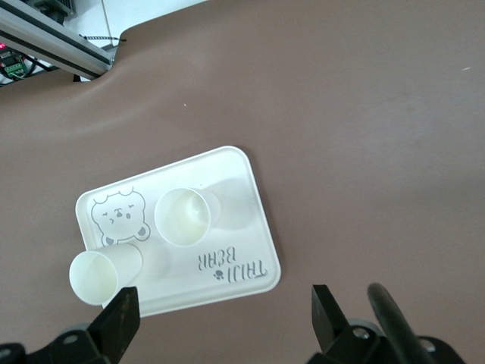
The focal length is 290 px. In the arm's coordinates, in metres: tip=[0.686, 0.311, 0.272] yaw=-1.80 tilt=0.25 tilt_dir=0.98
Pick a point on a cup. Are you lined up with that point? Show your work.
Cup: at (100, 272)
Where the gripper would land: (278, 218)
Gap right in the image ≈ -0.246 m
Gap up in the image ≈ -0.072 m
Image right, in the arm's axes = (cos(yaw), sin(yaw)) = (cos(-1.80), sin(-1.80)) = (-0.227, -0.974)
Image up, in the arm's axes = (-sin(yaw), cos(yaw)) = (0.974, -0.227)
Move = gap right · image right + gap up · image up = -0.246 · (-0.227, -0.974) + (-0.072) · (0.974, -0.227) = (-0.014, 0.256) m
Goal = tip + move = (0.686, 0.311) + (-0.014, 0.256) = (0.672, 0.567) m
Length of the move = √((-0.014)² + 0.256²) = 0.256 m
Lined up (within 0.02 m)? 0.256 ≥ 0.02, so no
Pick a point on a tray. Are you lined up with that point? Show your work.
Tray: at (233, 265)
Where the gripper would land: (278, 218)
Gap right in the image ≈ -0.069 m
Gap up in the image ≈ -0.071 m
Image right, in the arm's axes = (cos(yaw), sin(yaw)) = (cos(-1.80), sin(-1.80)) = (-0.227, -0.974)
Image up, in the arm's axes = (-sin(yaw), cos(yaw)) = (0.974, -0.227)
Move = gap right · image right + gap up · image up = -0.069 · (-0.227, -0.974) + (-0.071) · (0.974, -0.227) = (-0.053, 0.083) m
Goal = tip + move = (0.686, 0.311) + (-0.053, 0.083) = (0.633, 0.394) m
Length of the move = √((-0.053)² + 0.083²) = 0.098 m
Lined up (within 0.02 m)? 0.098 ≥ 0.02, so no
